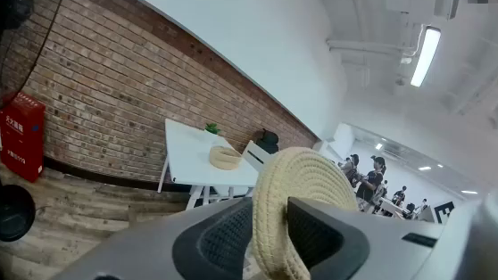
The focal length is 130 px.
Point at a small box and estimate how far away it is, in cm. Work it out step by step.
Location: (224, 159)
Edges: (210, 156), (241, 160)
Apparent size = √((241 − 210)² + (160 − 156)²) = 31 px
True size ≈ 18.7 cm
Distance from the camera = focal length × true size / apparent size = 130 × 18.7 / 31 = 78.4 cm
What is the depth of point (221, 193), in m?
1.029
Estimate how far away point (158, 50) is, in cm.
76.3
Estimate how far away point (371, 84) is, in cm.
275.5
